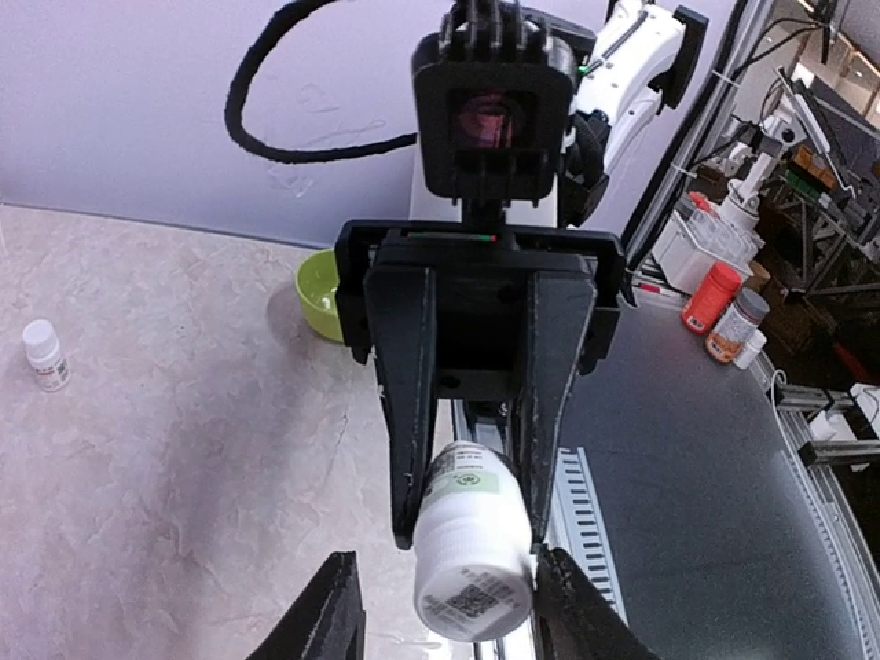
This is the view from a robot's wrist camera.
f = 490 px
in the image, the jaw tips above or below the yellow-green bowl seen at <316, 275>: Below.
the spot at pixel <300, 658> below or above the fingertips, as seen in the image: Below.
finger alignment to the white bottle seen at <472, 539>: Right by 5 mm, then up by 8 mm.
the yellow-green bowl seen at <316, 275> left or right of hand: Left.
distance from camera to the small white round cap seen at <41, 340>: 297 mm.
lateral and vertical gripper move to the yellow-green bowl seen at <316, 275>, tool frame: Left by 127 mm, then down by 76 mm.
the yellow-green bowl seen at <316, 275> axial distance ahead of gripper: 400 mm.
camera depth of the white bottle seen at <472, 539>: 92 mm.
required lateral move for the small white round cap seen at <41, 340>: Left.
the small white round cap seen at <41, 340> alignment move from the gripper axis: Left by 320 mm, then down by 50 mm.
